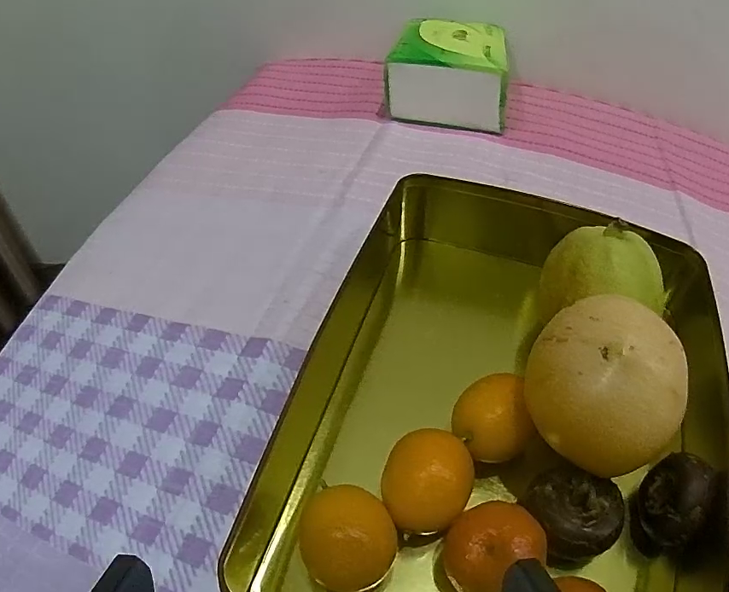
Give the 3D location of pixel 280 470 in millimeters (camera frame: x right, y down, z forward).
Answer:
(-31, 64, 184)

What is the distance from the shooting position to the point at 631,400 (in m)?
0.156

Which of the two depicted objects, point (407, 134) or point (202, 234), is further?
point (407, 134)

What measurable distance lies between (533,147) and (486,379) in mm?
265

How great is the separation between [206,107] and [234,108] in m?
0.198

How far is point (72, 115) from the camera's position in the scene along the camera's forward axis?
2.264 feet

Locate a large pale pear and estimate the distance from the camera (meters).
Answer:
(604, 385), 0.160 meters

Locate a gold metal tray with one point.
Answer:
(323, 389)

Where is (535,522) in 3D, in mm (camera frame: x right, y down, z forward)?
(64, 79, 170)

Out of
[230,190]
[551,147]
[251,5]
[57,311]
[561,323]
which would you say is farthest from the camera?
[251,5]

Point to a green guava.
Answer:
[604,265]

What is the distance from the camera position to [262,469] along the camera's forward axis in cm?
16.5

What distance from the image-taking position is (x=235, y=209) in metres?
0.349

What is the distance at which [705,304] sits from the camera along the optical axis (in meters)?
0.231

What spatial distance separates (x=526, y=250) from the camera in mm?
295

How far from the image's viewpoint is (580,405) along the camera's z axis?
6.44 inches

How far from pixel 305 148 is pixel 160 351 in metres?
0.211

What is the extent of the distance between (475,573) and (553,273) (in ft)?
0.459

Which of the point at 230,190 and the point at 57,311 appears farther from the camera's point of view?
the point at 230,190

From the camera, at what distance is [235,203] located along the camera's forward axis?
1.165 feet
